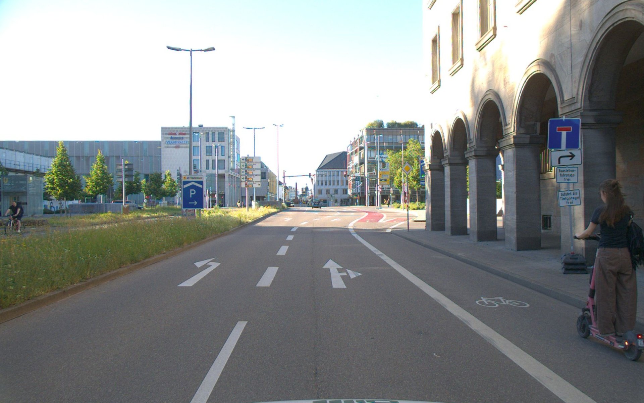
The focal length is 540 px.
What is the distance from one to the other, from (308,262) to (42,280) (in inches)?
274

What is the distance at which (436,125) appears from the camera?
24544mm

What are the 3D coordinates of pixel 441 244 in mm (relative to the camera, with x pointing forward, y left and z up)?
(18320, -3877, -1481)

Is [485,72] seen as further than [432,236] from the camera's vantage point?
No

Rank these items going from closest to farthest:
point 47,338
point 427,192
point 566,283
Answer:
point 47,338 < point 566,283 < point 427,192

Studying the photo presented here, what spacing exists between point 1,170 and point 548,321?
73.8 meters

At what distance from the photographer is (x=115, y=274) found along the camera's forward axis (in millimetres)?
10484

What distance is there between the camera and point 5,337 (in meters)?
5.98

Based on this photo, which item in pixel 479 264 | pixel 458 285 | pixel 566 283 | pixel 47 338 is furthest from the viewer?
pixel 479 264

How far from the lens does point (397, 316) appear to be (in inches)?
290

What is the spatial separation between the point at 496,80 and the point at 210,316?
12780mm

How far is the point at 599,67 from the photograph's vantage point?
11.2 meters

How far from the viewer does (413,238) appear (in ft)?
71.3

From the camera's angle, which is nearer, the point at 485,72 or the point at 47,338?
the point at 47,338

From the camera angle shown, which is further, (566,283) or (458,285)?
(458,285)

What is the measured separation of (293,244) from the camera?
19.1 meters

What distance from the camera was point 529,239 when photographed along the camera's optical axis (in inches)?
600

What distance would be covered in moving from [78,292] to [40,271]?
73cm

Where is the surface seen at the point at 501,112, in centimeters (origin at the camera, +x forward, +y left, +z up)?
(1624, -522, 244)

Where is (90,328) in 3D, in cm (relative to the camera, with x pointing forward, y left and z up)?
(651, 285, -149)

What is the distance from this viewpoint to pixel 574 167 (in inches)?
433

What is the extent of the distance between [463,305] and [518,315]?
920mm

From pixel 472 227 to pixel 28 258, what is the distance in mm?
14696
